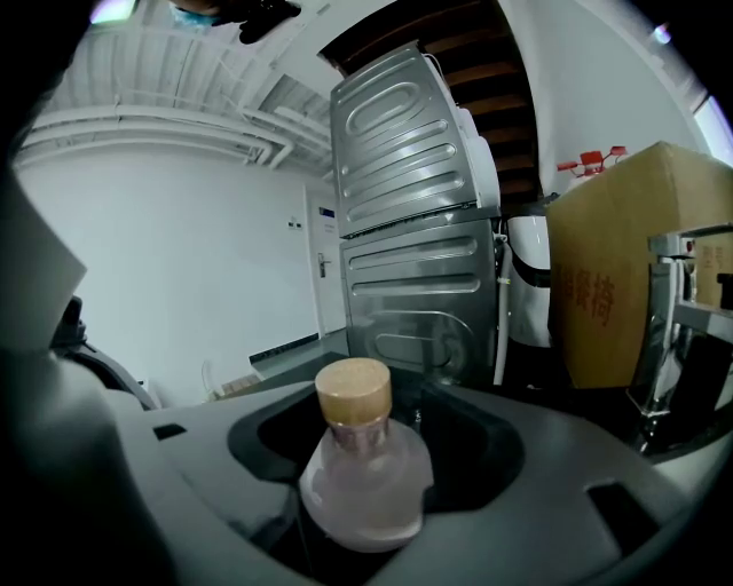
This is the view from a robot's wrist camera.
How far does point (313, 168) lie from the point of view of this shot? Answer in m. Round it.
2.1

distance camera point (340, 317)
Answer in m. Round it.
2.6

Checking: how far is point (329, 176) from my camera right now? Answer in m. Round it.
2.2

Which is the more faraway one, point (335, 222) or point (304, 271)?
point (335, 222)

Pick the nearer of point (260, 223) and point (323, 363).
point (323, 363)

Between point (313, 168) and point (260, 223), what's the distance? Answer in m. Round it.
1.2

